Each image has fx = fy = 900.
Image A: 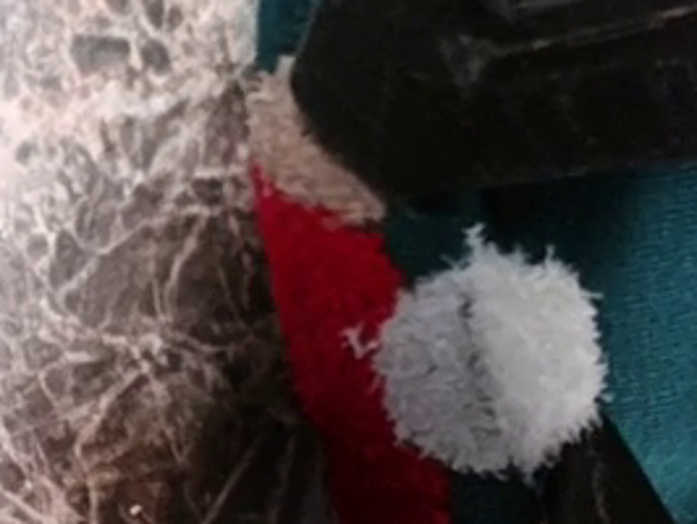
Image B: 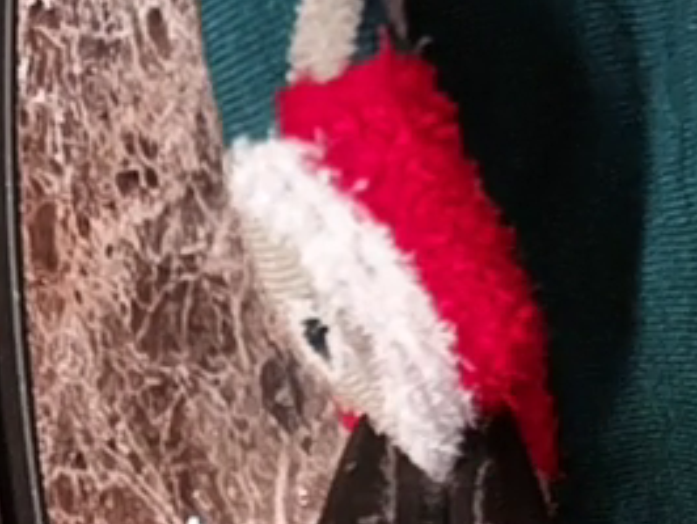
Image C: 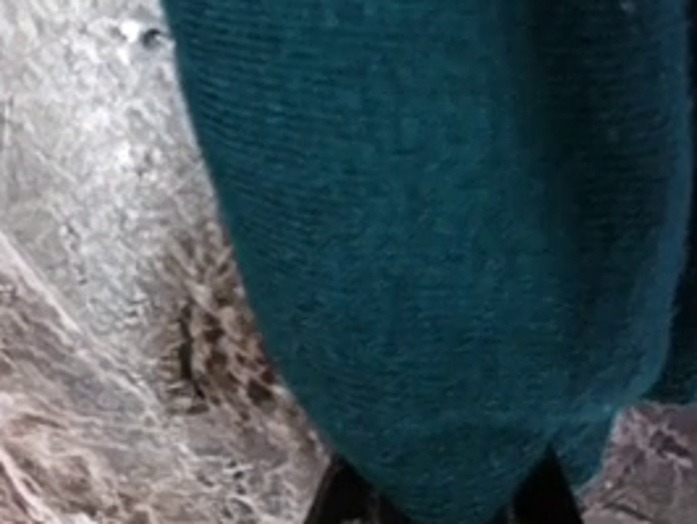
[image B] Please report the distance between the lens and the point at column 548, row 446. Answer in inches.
about 3.2 inches

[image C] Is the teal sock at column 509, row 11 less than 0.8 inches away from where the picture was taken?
no

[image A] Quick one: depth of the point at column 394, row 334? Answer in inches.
about 3.2 inches

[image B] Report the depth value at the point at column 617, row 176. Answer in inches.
about 3.1 inches

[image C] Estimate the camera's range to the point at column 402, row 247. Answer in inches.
about 2.4 inches

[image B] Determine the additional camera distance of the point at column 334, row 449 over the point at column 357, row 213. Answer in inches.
about 1.6 inches

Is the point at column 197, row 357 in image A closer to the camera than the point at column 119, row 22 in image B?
yes

